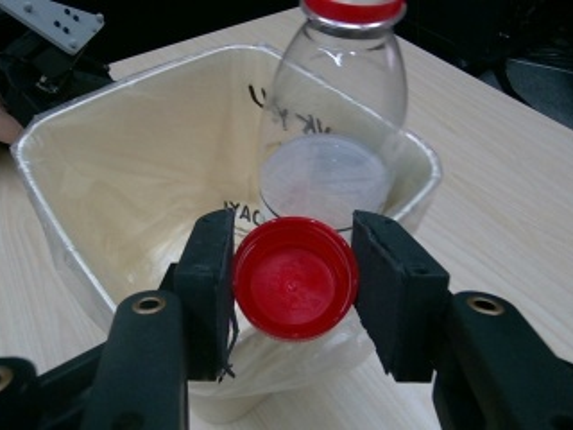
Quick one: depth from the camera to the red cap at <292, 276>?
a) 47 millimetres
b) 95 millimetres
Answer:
b)
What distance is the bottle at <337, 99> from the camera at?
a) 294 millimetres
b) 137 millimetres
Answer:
b)
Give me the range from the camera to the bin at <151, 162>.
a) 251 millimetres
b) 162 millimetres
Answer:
a)
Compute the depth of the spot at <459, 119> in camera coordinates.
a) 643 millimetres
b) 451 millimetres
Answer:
b)
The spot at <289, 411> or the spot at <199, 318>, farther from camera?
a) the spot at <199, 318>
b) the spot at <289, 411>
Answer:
b)
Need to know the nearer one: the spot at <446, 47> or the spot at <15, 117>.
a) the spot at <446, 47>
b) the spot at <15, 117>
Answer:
b)
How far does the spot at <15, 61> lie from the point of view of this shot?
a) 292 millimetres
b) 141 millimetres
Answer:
a)
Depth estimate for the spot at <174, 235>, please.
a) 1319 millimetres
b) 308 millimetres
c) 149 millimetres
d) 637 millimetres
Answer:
b)
